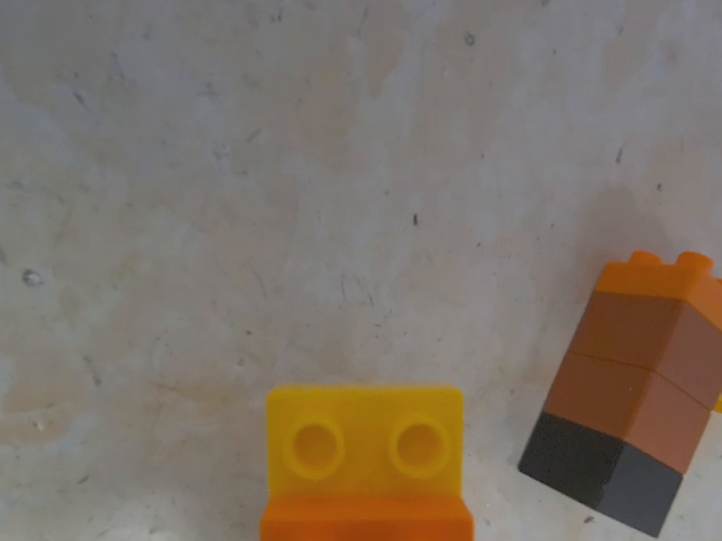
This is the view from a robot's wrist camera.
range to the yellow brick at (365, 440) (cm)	7.9
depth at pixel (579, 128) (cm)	17.2
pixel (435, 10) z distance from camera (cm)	15.0
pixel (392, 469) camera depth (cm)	7.9
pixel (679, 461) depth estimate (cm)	15.4
